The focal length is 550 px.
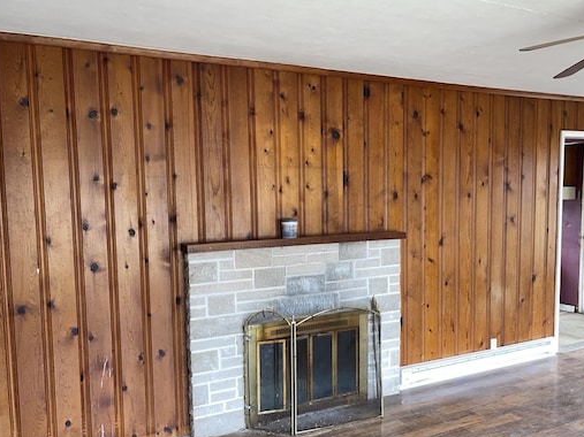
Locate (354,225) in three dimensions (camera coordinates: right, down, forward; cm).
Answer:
(46, 6, 409)

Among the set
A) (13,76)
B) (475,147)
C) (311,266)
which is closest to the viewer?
(13,76)

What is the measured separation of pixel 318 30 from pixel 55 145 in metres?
1.58

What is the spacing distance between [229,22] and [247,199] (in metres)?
1.23

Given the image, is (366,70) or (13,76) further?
(366,70)

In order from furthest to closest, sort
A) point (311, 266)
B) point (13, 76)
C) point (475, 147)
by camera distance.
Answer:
point (475, 147) > point (311, 266) > point (13, 76)

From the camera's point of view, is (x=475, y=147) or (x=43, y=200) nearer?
(x=43, y=200)

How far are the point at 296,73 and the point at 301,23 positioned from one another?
102cm

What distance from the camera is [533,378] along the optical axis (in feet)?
14.6

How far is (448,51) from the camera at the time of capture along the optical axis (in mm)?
3324

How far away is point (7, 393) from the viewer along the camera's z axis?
10.1ft

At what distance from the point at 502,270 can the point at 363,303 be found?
157 centimetres

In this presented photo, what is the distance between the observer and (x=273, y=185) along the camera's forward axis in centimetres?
377

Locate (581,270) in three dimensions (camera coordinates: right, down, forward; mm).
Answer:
(3622, 655, 6736)

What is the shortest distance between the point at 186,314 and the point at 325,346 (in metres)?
0.97

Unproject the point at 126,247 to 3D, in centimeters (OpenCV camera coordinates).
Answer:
(-99, 18, 335)

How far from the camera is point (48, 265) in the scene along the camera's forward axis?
3.16m

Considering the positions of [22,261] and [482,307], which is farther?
[482,307]

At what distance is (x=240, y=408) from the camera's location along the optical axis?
362cm

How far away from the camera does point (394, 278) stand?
13.6 ft

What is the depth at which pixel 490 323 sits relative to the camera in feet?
15.6

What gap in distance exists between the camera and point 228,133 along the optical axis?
3.62m

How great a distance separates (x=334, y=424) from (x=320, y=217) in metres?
1.43
